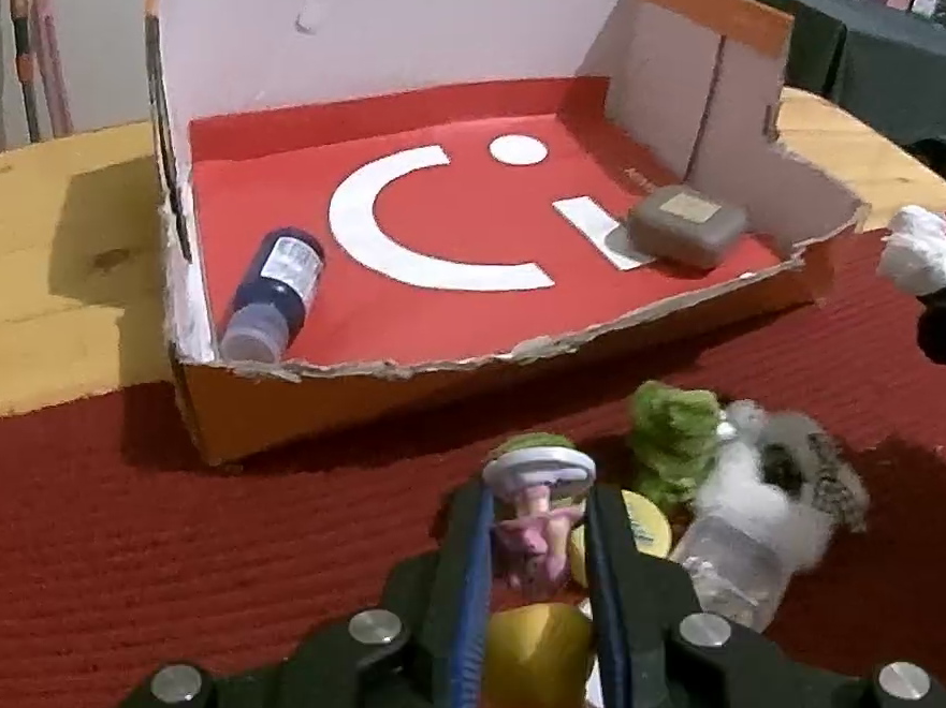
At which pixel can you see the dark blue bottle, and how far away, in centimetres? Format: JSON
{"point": [275, 297], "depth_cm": 21.8}
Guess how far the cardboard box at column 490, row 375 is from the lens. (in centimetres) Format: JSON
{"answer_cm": 20.4}
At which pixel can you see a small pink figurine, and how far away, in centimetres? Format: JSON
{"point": [530, 533], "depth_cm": 11.2}
